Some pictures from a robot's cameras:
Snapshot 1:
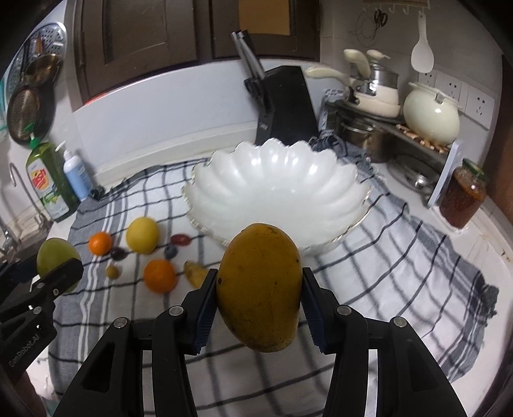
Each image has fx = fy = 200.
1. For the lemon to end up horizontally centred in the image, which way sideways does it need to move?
right
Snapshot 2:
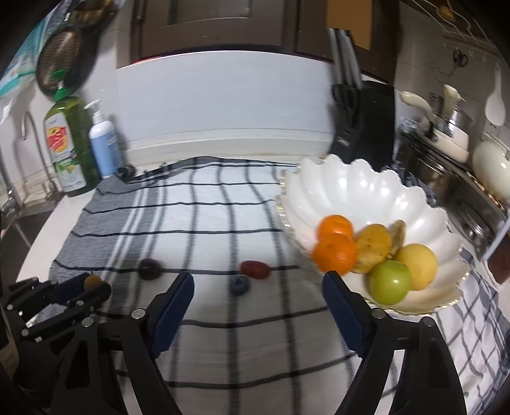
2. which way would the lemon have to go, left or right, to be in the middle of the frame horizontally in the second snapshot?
left
